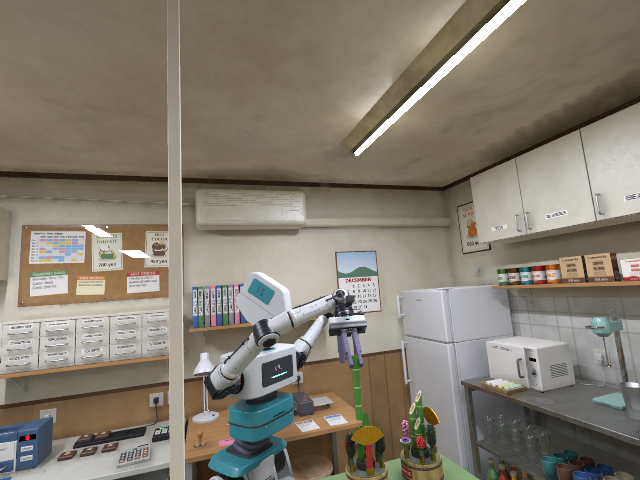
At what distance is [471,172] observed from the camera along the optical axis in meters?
2.883

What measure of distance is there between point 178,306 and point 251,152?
1656mm

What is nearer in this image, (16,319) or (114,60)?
(114,60)

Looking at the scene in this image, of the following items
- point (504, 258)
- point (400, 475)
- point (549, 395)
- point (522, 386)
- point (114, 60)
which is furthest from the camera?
point (504, 258)

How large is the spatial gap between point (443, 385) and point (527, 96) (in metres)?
1.887

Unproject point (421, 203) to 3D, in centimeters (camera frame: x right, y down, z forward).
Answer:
(95.0, -34.2, 318.6)

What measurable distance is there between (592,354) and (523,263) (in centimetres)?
69.2

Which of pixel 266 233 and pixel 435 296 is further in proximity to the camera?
pixel 266 233

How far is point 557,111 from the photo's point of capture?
6.206 feet

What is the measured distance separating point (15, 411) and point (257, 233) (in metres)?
1.822

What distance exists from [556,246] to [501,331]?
0.723m

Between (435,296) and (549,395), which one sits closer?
(549,395)

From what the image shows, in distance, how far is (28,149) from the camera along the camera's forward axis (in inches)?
75.21

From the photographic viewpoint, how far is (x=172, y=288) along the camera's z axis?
0.663 meters

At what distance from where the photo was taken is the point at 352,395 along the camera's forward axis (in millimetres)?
2696

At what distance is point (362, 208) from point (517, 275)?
128.6 centimetres

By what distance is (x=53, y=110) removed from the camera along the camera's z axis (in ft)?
5.075

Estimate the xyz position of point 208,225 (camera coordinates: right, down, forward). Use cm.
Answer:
(-77.6, -10.1, 236.9)

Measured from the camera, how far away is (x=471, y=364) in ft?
7.841

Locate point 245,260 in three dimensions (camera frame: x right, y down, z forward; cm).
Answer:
(-56.8, 15.6, 259.6)

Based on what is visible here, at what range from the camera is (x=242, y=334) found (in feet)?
8.225

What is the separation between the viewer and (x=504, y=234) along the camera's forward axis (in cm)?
226.1

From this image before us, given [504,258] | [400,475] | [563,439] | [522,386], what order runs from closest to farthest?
[400,475] < [522,386] < [563,439] < [504,258]
